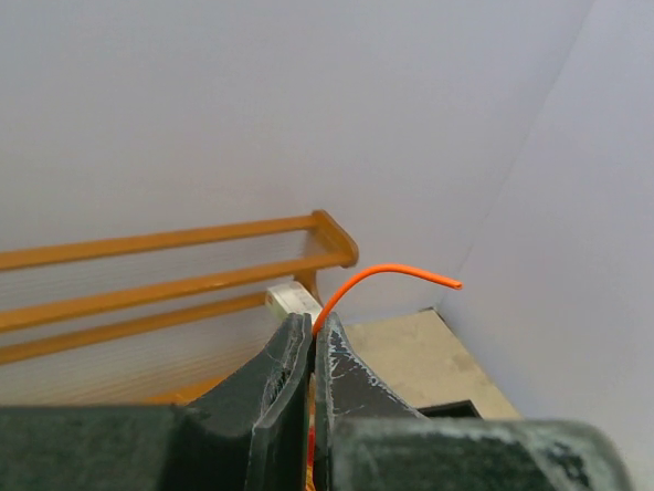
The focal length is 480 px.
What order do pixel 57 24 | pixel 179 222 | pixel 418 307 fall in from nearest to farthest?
pixel 57 24 → pixel 179 222 → pixel 418 307

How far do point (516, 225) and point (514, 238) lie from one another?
1.02 inches

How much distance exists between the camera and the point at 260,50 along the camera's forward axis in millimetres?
550

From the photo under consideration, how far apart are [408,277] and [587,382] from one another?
36.8 cm

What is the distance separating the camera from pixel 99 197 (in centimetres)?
57.8

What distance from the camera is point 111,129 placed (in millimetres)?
535

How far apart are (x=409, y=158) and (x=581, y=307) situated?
387 mm

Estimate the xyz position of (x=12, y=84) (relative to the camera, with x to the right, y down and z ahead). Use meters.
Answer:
(-0.308, -0.158, 0.469)

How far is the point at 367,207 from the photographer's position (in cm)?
78.8

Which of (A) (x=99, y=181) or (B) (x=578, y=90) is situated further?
(B) (x=578, y=90)

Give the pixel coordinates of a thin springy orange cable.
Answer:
[383, 268]

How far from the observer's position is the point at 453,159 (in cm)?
80.9

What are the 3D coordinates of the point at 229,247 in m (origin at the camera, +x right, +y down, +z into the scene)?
(-0.134, 0.002, 0.656)

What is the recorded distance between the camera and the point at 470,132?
78.7 cm

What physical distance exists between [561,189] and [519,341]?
0.298 metres

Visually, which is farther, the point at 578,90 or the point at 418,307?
the point at 418,307

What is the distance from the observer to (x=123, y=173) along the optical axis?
57.3cm

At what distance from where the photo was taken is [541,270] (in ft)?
2.802
